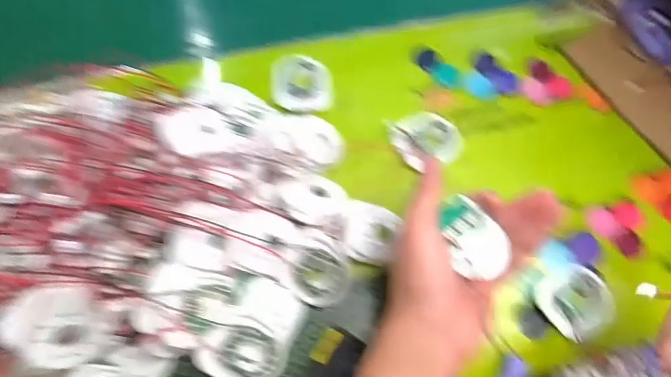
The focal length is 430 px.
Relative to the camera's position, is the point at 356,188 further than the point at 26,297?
Yes

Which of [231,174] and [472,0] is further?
[472,0]

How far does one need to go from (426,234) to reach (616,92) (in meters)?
0.30

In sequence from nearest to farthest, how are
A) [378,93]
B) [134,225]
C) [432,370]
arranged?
[432,370]
[134,225]
[378,93]

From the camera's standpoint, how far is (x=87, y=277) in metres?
0.25

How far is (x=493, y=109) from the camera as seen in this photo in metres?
0.42

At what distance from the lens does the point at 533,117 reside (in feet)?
1.39

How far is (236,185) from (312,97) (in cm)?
12.9

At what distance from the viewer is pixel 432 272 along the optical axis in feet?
0.94

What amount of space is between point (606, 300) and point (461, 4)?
37.50 inches

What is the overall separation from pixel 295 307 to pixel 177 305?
8.4 centimetres

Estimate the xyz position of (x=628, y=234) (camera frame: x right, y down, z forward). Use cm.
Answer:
(26.0, 4.1, 38.0)

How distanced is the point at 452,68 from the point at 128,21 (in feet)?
3.07

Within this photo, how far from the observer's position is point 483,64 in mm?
440

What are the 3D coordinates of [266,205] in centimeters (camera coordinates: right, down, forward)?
(-5.3, 1.3, 32.9)

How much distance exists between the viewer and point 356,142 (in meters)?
0.38

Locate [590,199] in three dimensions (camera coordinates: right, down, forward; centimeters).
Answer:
(23.1, 1.0, 38.9)

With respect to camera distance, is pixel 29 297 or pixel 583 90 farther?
pixel 583 90

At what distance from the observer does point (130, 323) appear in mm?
281

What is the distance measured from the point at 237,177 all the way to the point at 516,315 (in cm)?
24.4

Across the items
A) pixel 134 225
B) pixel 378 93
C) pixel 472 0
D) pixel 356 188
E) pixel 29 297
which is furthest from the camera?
pixel 472 0

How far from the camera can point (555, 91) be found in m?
0.43

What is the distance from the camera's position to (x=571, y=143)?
414mm
